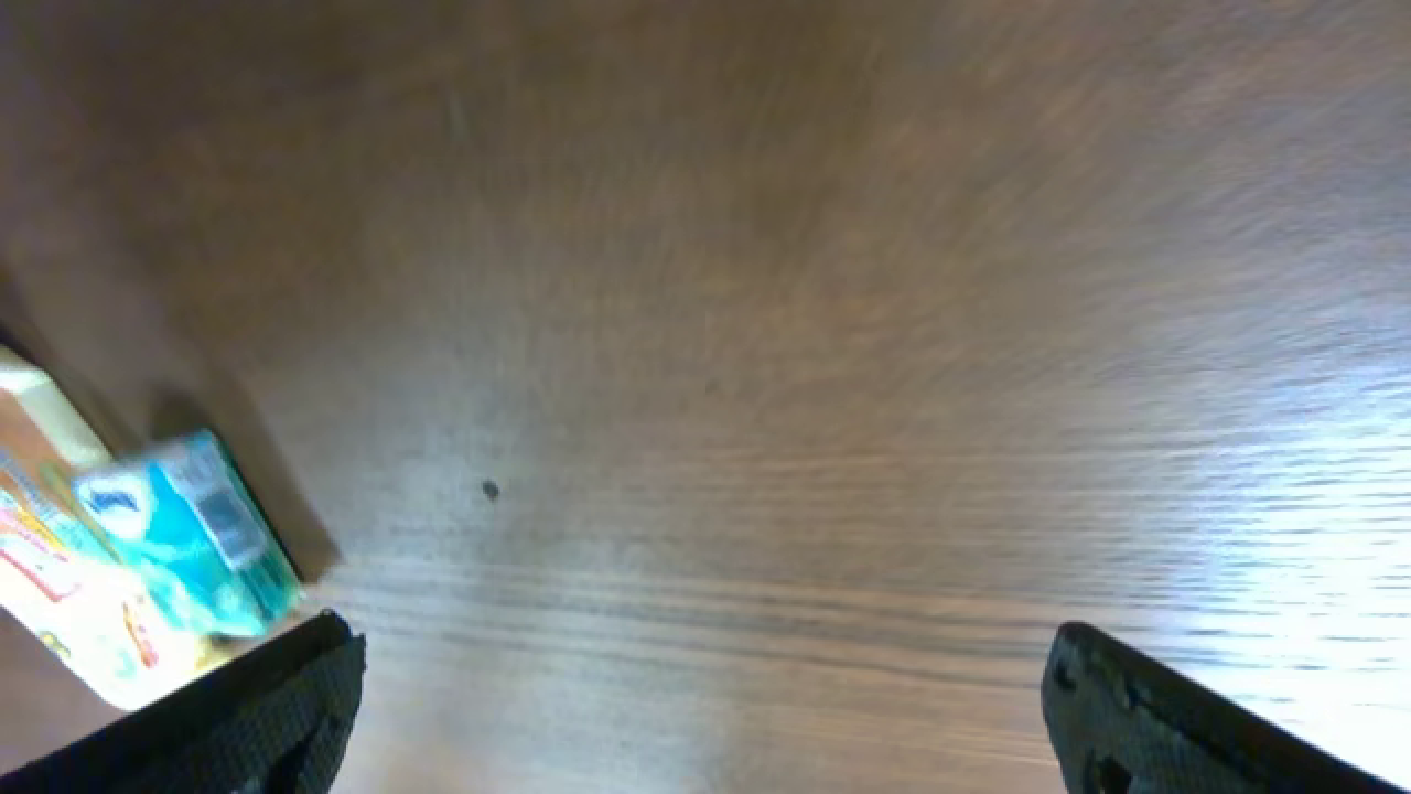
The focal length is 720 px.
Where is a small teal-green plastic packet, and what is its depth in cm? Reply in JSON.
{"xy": [168, 503], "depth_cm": 24.2}
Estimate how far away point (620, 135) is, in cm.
15.9
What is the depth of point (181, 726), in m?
0.065
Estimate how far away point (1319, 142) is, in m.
0.118
